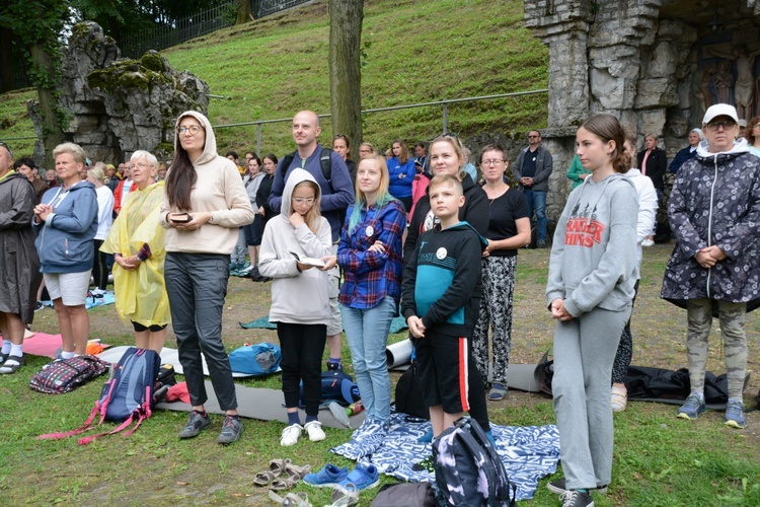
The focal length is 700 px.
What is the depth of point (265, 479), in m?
4.07
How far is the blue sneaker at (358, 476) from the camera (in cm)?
400.4
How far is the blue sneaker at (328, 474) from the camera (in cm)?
401.2
